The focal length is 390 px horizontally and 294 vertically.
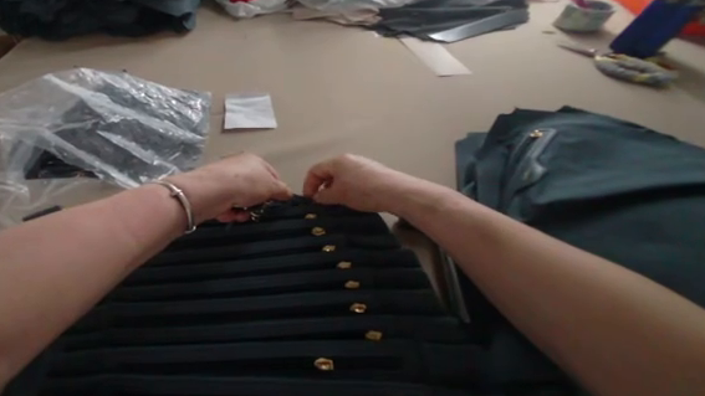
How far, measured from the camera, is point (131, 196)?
9.30 inches

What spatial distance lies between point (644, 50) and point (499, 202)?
24.89 inches

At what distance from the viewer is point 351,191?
36.5 centimetres

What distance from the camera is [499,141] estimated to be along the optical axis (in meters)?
0.525

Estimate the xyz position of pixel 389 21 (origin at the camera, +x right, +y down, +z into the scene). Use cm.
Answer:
(8.3, -49.4, 79.0)

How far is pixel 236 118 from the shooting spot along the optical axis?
0.536 m

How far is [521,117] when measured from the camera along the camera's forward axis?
0.536 meters

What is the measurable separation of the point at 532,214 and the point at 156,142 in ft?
1.236

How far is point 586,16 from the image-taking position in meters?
0.836

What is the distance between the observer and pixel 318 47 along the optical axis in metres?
0.714

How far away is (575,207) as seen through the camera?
0.417 metres

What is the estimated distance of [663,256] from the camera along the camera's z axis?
40.1 cm

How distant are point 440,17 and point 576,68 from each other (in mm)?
287

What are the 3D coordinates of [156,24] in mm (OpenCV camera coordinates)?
(-393, -467, 658)

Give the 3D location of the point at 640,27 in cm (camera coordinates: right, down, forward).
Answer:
(49.7, -40.9, 77.3)

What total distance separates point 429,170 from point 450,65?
33.8 cm

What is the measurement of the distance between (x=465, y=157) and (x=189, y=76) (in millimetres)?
456

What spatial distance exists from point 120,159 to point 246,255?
166 millimetres
